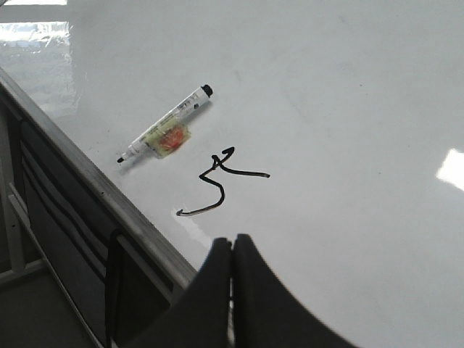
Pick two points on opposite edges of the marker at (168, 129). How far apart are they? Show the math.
True size ≈ 3.5 cm
Opposite edges: (160, 119), (180, 144)
Size in pixels = √((180 - 160)² + (144 - 119)²) = 32 px
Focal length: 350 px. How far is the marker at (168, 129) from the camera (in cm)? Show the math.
Distance from the camera = focal length · true size / size in pixels = 350 · 3.5 / 32 = 38.3 cm
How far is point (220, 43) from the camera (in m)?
0.44
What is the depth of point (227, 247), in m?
0.10
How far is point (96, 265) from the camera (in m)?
0.57
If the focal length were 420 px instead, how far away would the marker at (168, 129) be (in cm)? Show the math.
Distance from the camera = focal length · true size / size in pixels = 420 · 3.5 / 32 = 45.9 cm
